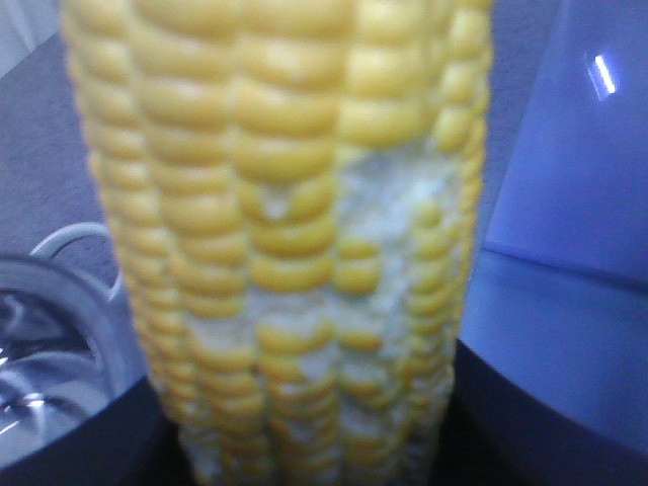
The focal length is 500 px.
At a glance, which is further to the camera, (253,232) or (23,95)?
(23,95)

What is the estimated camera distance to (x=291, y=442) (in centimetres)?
7.5

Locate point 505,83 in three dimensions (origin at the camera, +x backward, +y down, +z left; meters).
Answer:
(-0.510, -0.142, -0.195)

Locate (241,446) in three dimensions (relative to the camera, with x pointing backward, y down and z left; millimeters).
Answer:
(-77, 34, 11)

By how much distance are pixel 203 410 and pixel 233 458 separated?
1.1cm

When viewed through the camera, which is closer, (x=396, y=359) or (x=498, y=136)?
(x=396, y=359)

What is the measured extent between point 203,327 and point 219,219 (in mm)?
16

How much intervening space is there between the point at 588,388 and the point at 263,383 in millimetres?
1105

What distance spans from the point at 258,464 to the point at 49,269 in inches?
10.63

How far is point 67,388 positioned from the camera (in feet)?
1.122

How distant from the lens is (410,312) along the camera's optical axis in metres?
0.071

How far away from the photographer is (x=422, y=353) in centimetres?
7.5

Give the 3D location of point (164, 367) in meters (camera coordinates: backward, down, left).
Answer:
(-0.074, 0.021, 0.022)

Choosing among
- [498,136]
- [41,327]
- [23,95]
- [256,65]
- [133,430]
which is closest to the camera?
[256,65]

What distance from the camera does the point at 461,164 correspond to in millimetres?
68

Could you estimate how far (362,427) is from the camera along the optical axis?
0.250 ft

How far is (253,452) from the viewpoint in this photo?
0.077 metres

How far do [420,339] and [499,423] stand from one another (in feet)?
0.055

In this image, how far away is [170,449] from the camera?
7.7 cm

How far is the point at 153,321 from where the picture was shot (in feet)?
0.234

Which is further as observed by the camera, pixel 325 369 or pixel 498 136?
pixel 498 136

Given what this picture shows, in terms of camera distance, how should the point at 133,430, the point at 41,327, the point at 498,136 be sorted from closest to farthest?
the point at 133,430 → the point at 41,327 → the point at 498,136
